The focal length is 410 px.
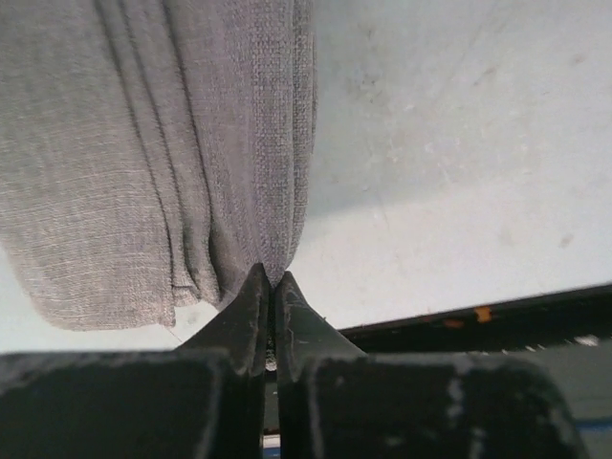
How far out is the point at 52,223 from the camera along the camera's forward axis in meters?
0.171

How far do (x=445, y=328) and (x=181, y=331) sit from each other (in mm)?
132

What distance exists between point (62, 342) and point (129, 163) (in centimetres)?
13.1

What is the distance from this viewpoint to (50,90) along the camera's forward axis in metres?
0.147

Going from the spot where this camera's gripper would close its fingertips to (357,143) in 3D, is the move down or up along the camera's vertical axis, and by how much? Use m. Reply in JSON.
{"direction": "up", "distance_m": 0.050}

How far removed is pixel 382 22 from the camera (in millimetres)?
132

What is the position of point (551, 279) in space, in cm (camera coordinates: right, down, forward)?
(10.2, 2.1, 17.7)

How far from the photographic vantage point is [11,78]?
144 millimetres

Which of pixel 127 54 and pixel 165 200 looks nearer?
pixel 127 54

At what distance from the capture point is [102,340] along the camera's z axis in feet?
0.723

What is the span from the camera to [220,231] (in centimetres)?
17.5

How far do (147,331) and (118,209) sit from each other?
76mm

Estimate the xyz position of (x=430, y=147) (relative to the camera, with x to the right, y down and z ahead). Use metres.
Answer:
(0.045, -0.030, 0.152)

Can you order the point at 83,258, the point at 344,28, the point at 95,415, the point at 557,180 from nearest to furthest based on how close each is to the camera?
the point at 95,415 → the point at 344,28 → the point at 557,180 → the point at 83,258

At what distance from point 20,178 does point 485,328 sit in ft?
0.706

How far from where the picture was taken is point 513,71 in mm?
137

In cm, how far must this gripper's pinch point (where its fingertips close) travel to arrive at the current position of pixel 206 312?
6.9

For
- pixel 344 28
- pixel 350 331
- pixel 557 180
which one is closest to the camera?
pixel 344 28

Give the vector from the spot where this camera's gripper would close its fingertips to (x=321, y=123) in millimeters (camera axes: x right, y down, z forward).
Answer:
(17, -57, 1)

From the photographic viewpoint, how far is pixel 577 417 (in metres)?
0.216

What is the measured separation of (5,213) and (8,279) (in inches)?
2.10

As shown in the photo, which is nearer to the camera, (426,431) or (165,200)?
(426,431)

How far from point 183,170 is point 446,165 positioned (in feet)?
0.331

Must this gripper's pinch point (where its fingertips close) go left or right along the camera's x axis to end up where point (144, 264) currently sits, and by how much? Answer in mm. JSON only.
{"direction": "left", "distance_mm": 62}

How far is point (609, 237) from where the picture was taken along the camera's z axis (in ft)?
0.542

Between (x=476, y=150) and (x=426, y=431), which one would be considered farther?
(x=476, y=150)

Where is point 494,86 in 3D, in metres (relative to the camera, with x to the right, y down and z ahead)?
(0.062, -0.047, 0.140)
